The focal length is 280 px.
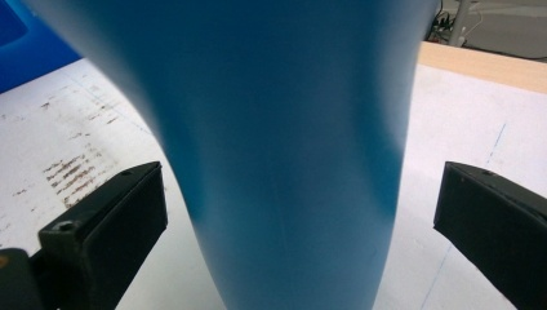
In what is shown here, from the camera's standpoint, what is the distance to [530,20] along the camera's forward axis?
138.8 centimetres

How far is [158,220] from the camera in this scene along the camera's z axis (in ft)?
0.284

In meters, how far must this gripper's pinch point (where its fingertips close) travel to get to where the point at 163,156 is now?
0.137

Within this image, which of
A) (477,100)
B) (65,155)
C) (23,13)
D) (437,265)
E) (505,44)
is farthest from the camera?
(505,44)

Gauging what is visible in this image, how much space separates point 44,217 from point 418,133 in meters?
0.260

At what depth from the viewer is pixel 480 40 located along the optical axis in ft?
4.356

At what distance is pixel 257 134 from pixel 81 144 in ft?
0.780

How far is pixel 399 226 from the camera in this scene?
0.148m

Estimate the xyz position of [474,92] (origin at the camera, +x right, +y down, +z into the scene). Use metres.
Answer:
(0.156, -0.048, 0.215)

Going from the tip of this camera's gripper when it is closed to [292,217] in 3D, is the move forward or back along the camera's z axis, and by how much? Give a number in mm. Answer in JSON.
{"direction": "back", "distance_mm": 36}

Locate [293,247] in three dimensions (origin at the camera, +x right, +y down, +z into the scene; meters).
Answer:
(0.005, 0.023, 0.069)

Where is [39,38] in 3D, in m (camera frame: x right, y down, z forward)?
(-0.279, -0.139, 0.333)

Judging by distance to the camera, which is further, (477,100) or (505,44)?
(505,44)

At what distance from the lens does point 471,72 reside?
0.859 feet

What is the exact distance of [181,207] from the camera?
0.178 metres

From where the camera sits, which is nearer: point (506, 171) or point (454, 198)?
point (454, 198)

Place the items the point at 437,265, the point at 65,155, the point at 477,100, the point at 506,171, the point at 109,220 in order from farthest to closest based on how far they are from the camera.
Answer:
the point at 65,155 > the point at 477,100 > the point at 506,171 > the point at 437,265 > the point at 109,220

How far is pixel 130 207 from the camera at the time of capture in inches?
2.82

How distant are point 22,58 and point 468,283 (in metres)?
0.469

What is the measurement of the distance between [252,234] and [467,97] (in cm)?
21.4

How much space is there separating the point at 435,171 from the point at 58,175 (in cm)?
26.8

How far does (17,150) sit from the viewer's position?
24.5 centimetres

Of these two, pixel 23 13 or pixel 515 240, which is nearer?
pixel 515 240

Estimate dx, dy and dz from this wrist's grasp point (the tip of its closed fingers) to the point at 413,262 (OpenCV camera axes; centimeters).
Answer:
(5.9, 4.5, 2.2)

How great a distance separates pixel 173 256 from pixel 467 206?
13.9 centimetres

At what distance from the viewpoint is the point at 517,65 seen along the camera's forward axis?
261 millimetres

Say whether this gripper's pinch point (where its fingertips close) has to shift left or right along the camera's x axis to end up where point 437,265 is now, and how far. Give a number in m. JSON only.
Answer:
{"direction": "right", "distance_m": 0.069}
